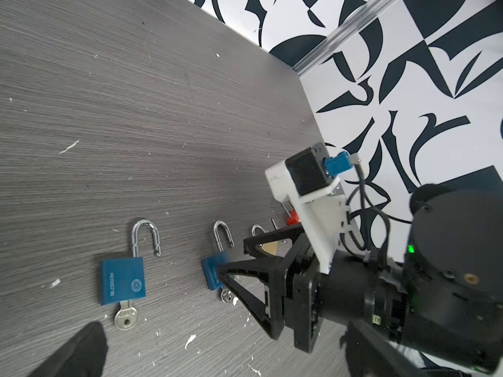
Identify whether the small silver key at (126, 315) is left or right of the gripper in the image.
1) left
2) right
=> 1
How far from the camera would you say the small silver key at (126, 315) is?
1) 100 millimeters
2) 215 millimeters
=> 2
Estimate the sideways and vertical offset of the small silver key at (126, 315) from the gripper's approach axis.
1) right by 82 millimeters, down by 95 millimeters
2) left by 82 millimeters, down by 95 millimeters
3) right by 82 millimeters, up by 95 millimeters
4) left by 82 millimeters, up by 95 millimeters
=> 2
